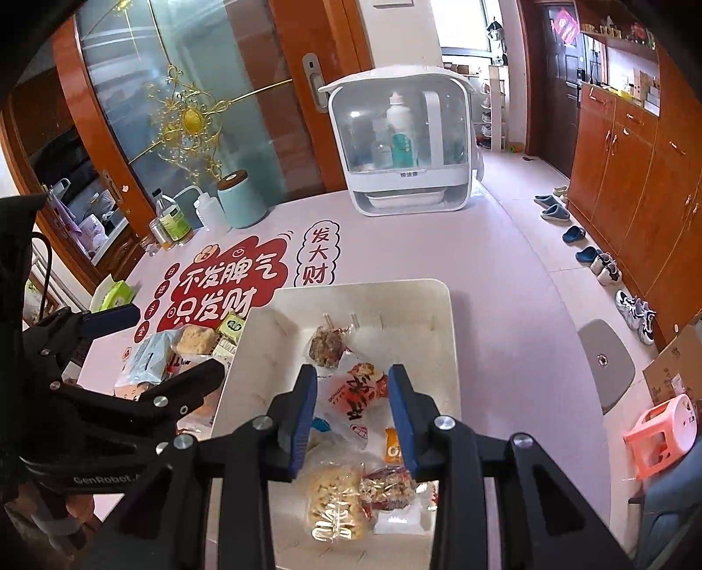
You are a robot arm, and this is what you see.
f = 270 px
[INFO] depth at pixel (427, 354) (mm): 326
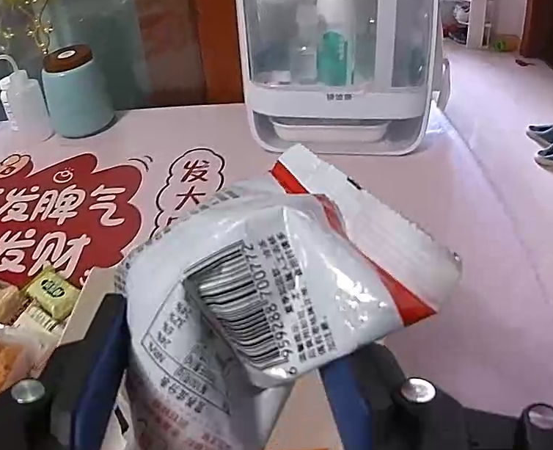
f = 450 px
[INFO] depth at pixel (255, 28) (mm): 507
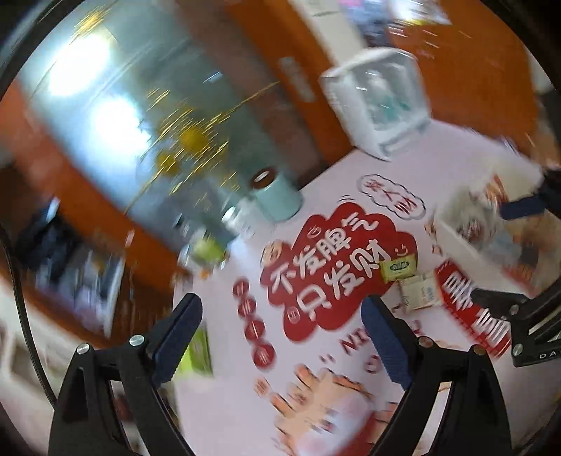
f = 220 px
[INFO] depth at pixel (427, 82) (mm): 1219
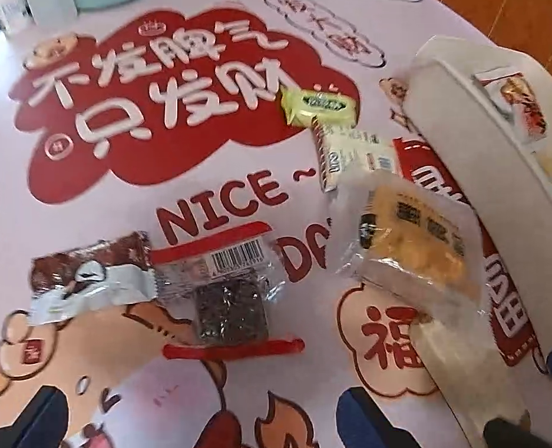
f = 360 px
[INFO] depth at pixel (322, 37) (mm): 403
